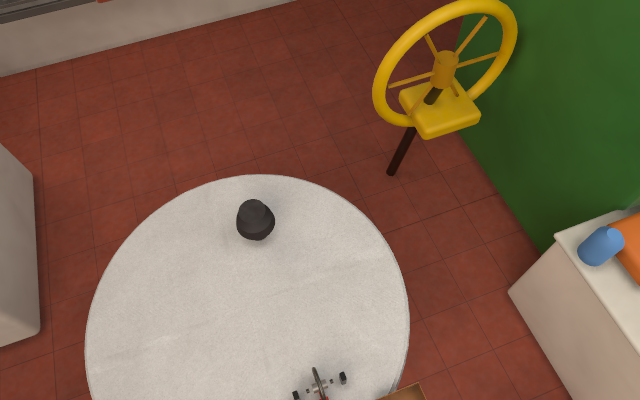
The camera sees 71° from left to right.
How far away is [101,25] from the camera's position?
3.77m

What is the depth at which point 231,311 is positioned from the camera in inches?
76.70

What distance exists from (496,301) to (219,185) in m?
1.78

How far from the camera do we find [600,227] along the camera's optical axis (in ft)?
6.28

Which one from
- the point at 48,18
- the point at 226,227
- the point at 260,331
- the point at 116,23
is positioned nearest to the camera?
the point at 260,331

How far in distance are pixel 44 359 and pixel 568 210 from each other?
3100 mm

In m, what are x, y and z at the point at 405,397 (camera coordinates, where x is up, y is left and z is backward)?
(-0.767, -0.332, -1.747)

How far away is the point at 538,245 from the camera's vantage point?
9.323 ft

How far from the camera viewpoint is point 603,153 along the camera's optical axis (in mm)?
2112

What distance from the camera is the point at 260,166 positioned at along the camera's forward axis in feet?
10.76

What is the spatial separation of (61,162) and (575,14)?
3391mm

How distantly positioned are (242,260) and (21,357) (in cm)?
163.5

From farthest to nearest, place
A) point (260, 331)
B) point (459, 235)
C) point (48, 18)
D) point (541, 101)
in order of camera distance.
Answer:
point (48, 18) > point (459, 235) > point (541, 101) > point (260, 331)

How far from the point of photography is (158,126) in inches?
137.83

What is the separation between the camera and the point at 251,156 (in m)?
3.33

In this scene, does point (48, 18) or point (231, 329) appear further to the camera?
point (48, 18)

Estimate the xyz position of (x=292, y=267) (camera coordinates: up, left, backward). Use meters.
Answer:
(-0.306, 0.125, -2.044)

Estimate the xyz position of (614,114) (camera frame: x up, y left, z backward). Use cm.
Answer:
(37.7, -129.8, -198.3)

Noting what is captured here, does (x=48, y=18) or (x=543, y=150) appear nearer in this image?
(x=543, y=150)

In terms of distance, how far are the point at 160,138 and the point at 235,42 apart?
115.9 cm

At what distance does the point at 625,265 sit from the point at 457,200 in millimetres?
1223

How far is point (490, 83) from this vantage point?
2.60 meters

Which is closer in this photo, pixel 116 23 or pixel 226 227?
pixel 226 227
